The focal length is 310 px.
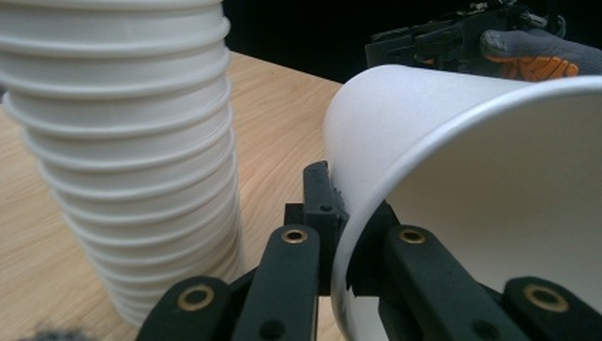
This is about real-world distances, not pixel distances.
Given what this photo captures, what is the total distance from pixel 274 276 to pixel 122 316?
18.0cm

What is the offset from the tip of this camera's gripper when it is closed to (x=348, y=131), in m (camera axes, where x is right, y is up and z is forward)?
(0.008, 0.016, 0.003)

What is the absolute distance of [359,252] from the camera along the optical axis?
82 millimetres

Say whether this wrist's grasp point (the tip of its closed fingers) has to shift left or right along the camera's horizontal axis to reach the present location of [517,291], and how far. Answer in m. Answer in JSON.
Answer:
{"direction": "right", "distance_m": 0.032}

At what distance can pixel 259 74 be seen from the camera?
0.54m

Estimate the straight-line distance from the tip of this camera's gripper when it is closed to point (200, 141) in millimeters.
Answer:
58

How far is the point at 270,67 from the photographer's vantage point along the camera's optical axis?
56.9 centimetres

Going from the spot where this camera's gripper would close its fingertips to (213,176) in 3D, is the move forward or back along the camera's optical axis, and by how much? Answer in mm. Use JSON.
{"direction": "forward", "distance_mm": 35}

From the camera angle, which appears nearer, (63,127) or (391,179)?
(391,179)

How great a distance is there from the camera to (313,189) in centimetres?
9.1

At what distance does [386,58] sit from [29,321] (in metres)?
0.38

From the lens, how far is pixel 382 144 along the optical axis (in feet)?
0.26

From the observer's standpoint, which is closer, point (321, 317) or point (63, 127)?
point (63, 127)

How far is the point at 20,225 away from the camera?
0.24 meters

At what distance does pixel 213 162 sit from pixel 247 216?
13.5 cm

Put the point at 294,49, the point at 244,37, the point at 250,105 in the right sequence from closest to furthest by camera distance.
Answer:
the point at 250,105 < the point at 294,49 < the point at 244,37

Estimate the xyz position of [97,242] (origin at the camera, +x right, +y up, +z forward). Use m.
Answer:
(-0.092, -0.032, 0.137)

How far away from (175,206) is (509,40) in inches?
10.87

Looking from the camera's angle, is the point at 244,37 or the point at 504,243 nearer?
the point at 504,243

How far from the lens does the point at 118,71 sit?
0.325 ft

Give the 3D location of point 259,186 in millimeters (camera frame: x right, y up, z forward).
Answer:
(-42, -16, 304)

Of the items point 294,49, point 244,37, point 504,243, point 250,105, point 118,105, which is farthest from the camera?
point 244,37

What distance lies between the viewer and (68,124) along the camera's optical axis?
10.4cm

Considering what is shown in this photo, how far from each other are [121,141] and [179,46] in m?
0.04

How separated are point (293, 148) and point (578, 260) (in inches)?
11.02

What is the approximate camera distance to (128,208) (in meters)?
0.13

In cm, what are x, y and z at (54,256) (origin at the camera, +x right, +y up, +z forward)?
(-18.0, -6.2, 22.2)
